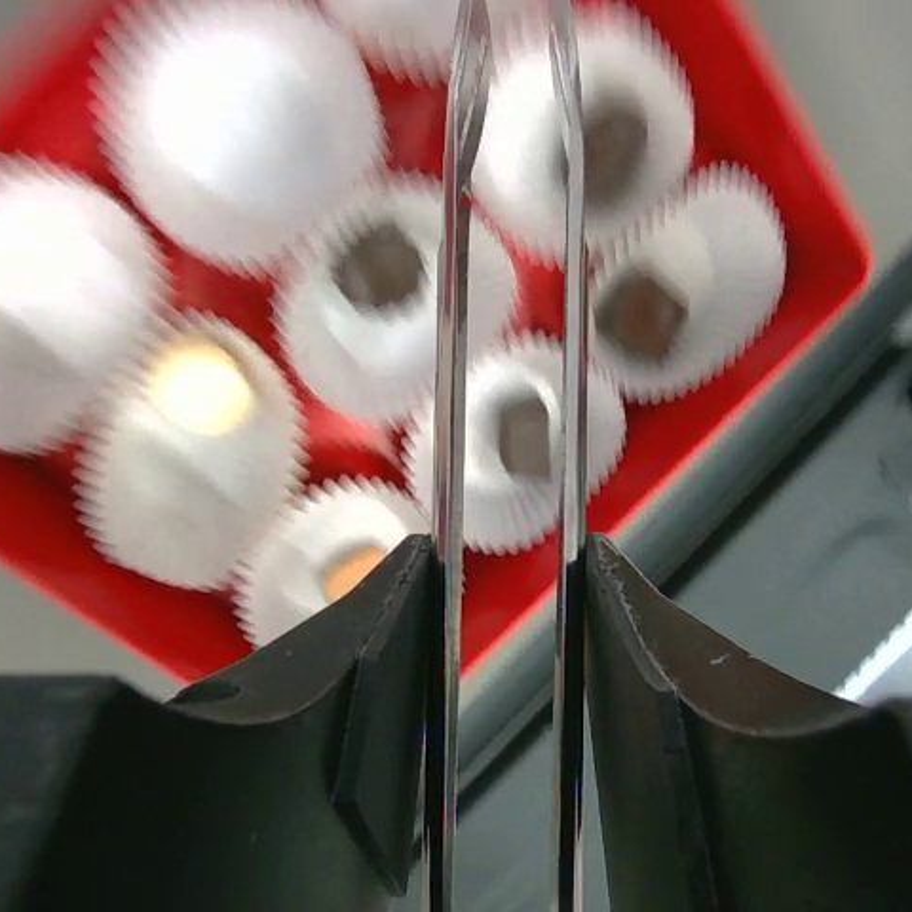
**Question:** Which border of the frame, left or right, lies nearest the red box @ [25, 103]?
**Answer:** left

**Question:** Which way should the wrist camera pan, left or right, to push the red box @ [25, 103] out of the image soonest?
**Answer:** right

